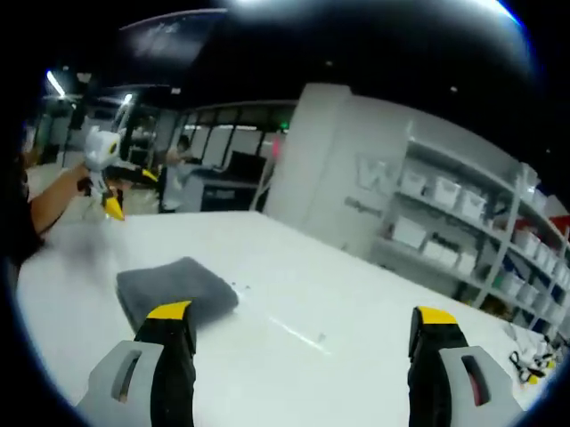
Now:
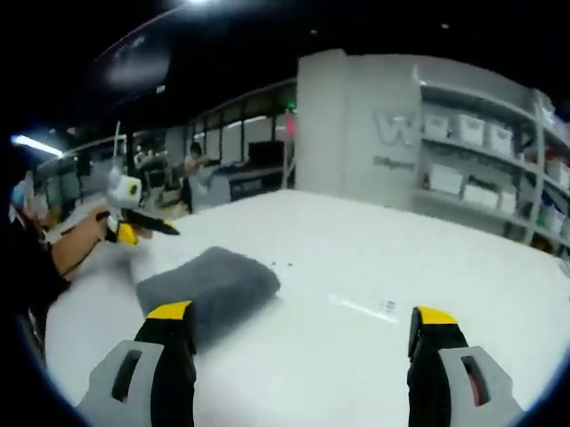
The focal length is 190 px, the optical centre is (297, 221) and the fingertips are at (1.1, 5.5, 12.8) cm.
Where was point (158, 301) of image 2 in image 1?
[141, 297]
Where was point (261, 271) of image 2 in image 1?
[225, 289]
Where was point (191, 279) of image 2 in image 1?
[169, 283]
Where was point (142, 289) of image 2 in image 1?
[125, 282]
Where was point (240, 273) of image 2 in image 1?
[209, 287]
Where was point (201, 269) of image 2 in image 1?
[176, 275]
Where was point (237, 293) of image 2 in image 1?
[206, 303]
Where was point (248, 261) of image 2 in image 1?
[216, 278]
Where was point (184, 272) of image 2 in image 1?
[162, 275]
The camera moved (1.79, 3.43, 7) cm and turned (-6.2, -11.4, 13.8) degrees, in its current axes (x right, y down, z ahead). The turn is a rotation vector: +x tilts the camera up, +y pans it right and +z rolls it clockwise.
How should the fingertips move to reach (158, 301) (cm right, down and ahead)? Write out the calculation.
Same point in image 1: (141, 297)
Lens distortion: too large to triangulate
Depth ≈ 18.4 cm
Right of the camera ≈ -18.3 cm
Down from the camera ≈ 10.5 cm
Offset = (right, down, depth) − fingertips = (-18.3, 10.5, 18.4) − (1.1, 5.5, 12.8) = (-19.4, 5.0, 5.6) cm
Between the fingers? no
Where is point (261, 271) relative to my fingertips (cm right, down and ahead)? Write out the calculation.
Same point in image 1: (225, 289)
Lens distortion: too large to triangulate
Depth ≈ 26.0 cm
Right of the camera ≈ -5.1 cm
Down from the camera ≈ 7.1 cm
Offset = (right, down, depth) − fingertips = (-5.1, 7.1, 26.0) − (1.1, 5.5, 12.8) = (-6.2, 1.6, 13.2) cm
Between the fingers? no
